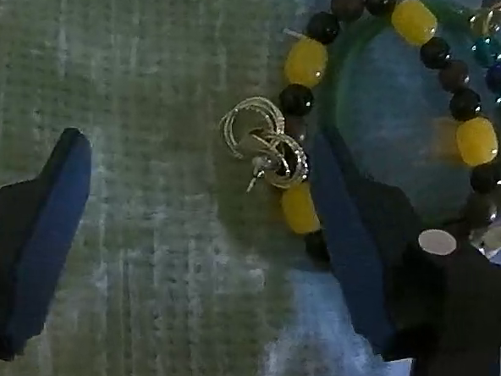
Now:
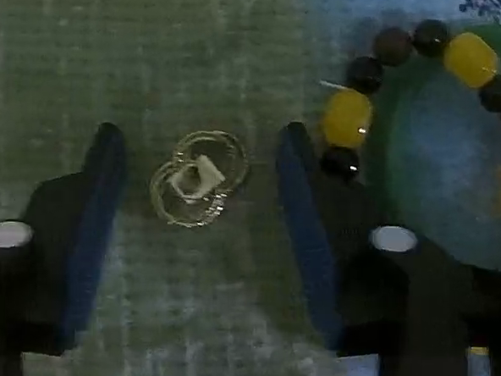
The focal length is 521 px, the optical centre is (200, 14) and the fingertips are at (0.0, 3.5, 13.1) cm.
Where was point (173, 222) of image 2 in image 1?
[149, 136]
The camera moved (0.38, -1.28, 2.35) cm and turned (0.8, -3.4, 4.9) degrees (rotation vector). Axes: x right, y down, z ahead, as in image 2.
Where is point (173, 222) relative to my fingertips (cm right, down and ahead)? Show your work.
Match in image 1: (149, 136)
Lens distortion: too large to triangulate
Estimated depth ≈ 11.2 cm
Right of the camera ≈ -0.6 cm
Down from the camera ≈ 4.7 cm
Offset = (right, down, depth) − fingertips = (-0.6, 4.7, 11.2) − (0.0, 3.5, 13.1) = (-0.6, 1.2, -1.9) cm
If I closed now, would that point be between the fingertips? yes
